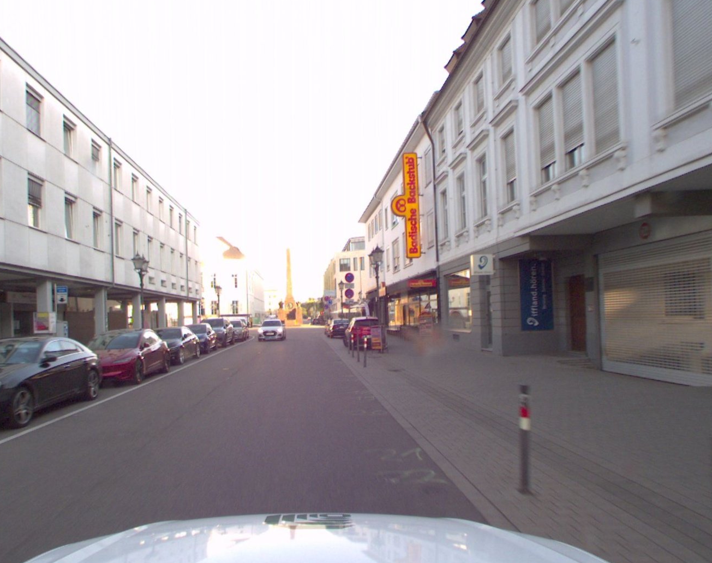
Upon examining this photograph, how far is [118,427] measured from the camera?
7.30m

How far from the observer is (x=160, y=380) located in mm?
13870

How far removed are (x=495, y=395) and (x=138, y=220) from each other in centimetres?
2898

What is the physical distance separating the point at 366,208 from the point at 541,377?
3753cm

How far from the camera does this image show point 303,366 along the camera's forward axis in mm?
16923

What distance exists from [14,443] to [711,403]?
10.2 m

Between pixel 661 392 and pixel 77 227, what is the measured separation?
23.7 meters

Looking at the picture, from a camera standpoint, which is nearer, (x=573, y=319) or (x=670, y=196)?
(x=670, y=196)

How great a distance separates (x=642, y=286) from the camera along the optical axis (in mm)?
16582

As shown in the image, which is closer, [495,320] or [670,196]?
[670,196]

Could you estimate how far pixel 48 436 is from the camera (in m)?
6.84

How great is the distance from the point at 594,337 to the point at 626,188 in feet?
21.2

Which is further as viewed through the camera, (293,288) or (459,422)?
(293,288)

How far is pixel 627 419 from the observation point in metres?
7.61

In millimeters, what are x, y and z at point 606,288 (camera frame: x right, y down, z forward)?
(7217, 243, 16448)

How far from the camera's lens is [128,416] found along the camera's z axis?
8.18 m

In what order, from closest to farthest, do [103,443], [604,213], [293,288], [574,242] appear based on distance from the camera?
[103,443] → [604,213] → [574,242] → [293,288]

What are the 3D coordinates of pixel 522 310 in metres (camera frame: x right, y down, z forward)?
(5.39, 1.00, 18.27)

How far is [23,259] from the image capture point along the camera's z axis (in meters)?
18.7

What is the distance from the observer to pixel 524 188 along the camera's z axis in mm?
16742

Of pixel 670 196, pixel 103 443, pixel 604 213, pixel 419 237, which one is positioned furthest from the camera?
pixel 419 237

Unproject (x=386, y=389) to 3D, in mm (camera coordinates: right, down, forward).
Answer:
(594, 2312, 11440)

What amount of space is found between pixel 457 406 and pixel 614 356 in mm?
8342
